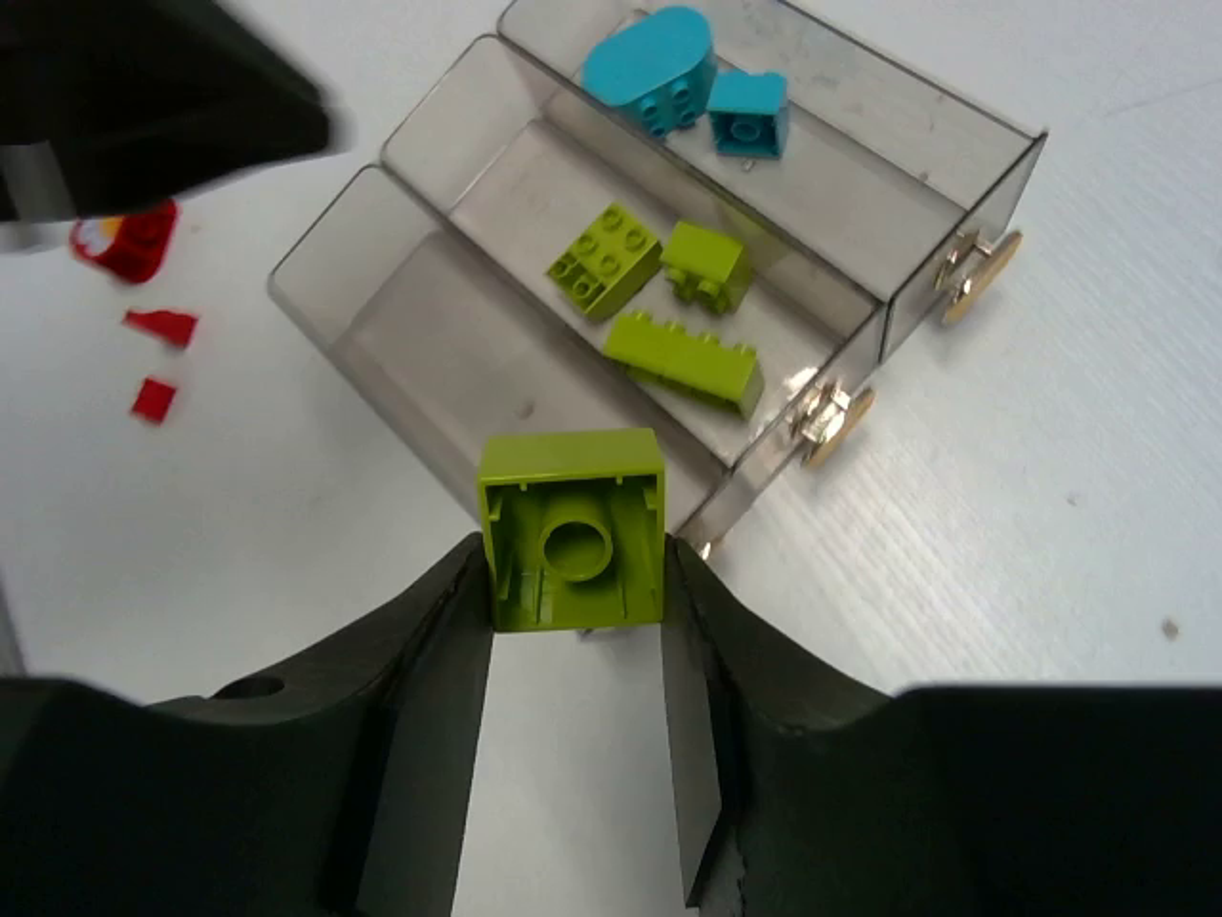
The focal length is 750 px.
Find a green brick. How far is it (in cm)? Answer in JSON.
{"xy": [669, 354], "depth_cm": 30.8}
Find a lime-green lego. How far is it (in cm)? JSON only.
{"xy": [569, 501], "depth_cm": 13.5}
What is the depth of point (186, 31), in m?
0.18
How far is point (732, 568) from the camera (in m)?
0.32
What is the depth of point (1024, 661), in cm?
28.1
